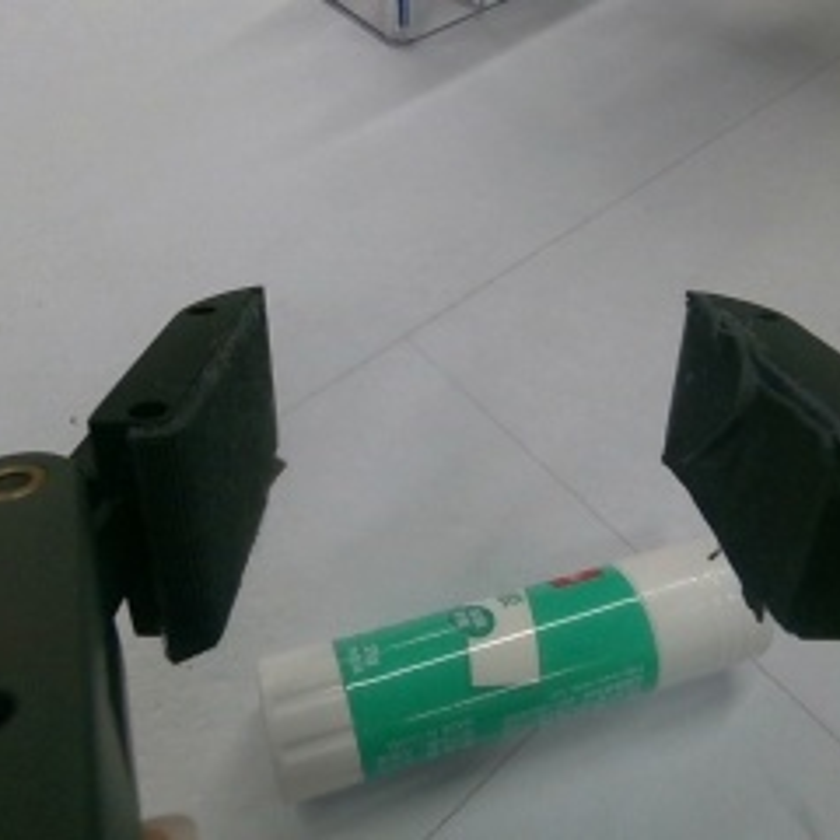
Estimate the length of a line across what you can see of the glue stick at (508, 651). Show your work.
True size: about 2.3 cm
Edge pixels: (494, 600), (529, 724)
Size in pixels = sqrt((529 - 494)^2 + (724 - 600)^2) = 129 px
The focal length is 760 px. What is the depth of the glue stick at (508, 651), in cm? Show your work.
Depth = focal length * true size / size in pixels = 760 * 2.3 / 129 = 13.6 cm
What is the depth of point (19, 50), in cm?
26.7
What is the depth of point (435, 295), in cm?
21.5
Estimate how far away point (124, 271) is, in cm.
21.3
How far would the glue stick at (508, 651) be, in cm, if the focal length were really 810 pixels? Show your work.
Depth = focal length * true size / size in pixels = 810 * 2.3 / 129 = 14.4 cm
